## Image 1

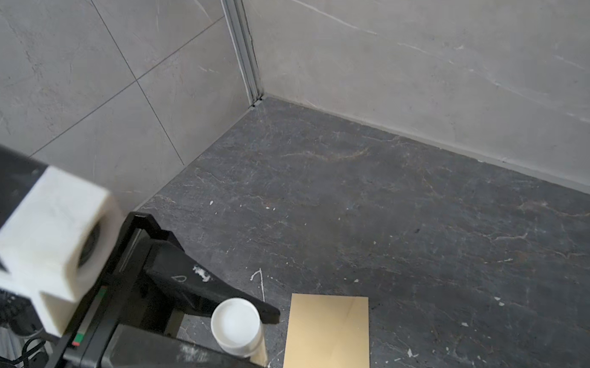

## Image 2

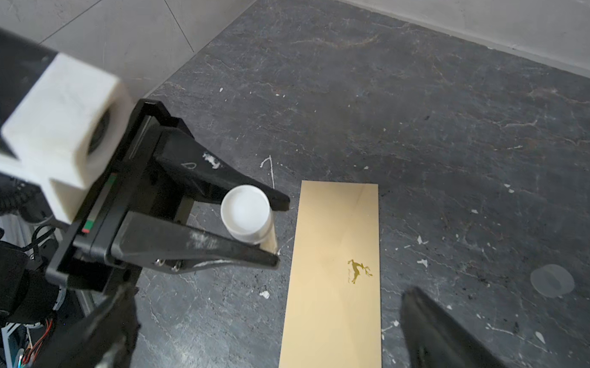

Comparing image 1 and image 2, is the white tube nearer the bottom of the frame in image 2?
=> No
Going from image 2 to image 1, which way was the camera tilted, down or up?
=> Up
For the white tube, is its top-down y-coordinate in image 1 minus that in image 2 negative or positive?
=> Positive
